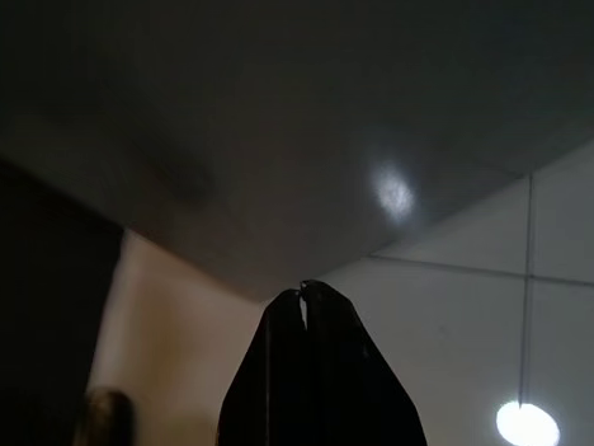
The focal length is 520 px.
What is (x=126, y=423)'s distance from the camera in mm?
716

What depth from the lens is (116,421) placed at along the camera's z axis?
711mm

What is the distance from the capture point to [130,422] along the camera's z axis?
718 millimetres

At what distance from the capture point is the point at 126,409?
2.370 feet

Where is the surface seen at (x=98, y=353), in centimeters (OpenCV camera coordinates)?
(-29.4, 19.3, 74.4)

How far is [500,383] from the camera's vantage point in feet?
2.171

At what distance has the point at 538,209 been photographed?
70.8 centimetres

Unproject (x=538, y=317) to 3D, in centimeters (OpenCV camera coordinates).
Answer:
(30.4, 11.8, 67.5)

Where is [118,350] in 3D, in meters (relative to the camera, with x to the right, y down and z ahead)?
(-0.262, 0.186, 0.741)

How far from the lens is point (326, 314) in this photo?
0.291ft

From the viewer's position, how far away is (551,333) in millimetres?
668

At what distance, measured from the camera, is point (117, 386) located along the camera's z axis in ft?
2.386
